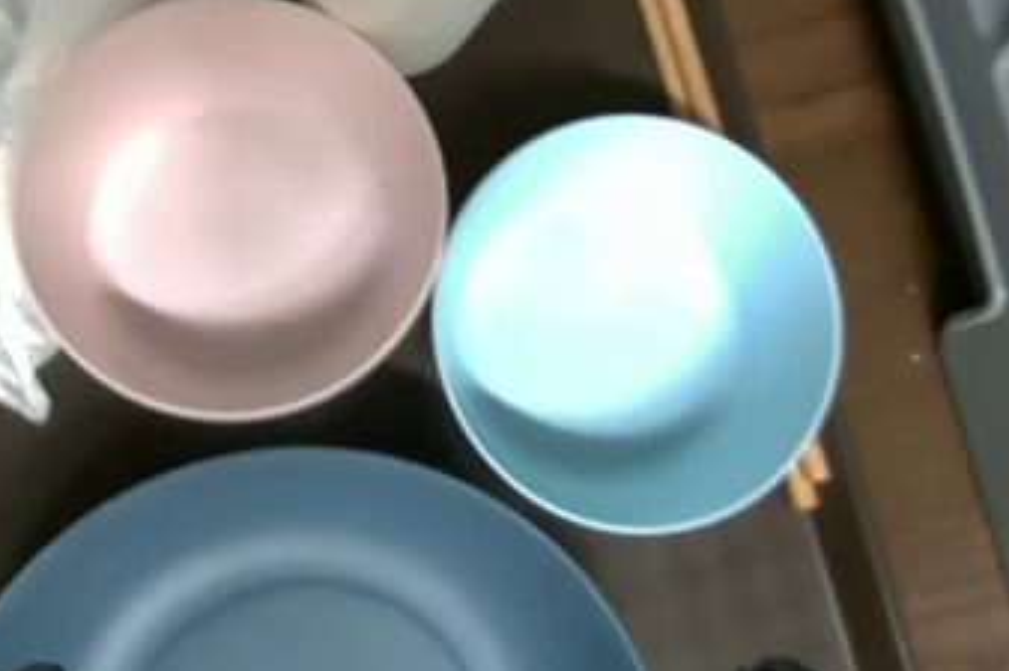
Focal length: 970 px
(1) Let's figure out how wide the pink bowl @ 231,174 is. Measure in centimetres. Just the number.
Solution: 12.0
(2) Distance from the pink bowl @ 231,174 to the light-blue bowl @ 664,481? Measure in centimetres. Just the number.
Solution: 16.8
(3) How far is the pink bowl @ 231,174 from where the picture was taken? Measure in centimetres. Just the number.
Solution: 31.3
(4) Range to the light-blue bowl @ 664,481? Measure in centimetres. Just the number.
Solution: 29.9
